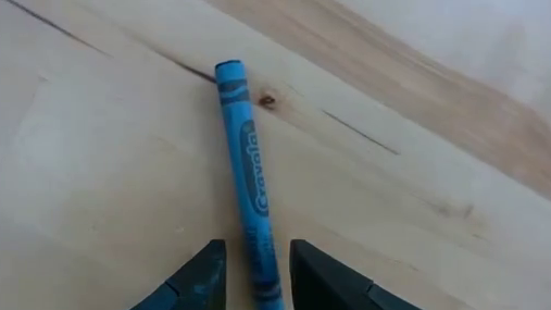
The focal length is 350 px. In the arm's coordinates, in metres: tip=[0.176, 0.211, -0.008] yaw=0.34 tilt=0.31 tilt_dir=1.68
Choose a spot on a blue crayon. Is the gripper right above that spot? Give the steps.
Blue crayon: pixel (250, 205)
Going straight down, the gripper lands at: (261, 257)
Gap right in the picture ≈ -0.003 m
Gap up in the picture ≈ 0.017 m
Picture right, in the arm's axes = (cos(yaw), sin(yaw)) = (cos(0.34), sin(0.34)) = (0.943, 0.333)
Picture up, in the arm's axes = (-sin(yaw), cos(yaw)) = (-0.333, 0.943)
Move = gap right × picture right + gap up × picture up = -0.003 × (0.943, 0.333) + 0.017 × (-0.333, 0.943) = (-0.008, 0.015) m
Target = tip + move = (0.176, 0.211) + (-0.008, 0.015) = (0.168, 0.226) m
Length of the move = √((-0.008)² + 0.015²) = 0.017 m
Lined up (within 0.02 m)? 0.017 < 0.02, so yes
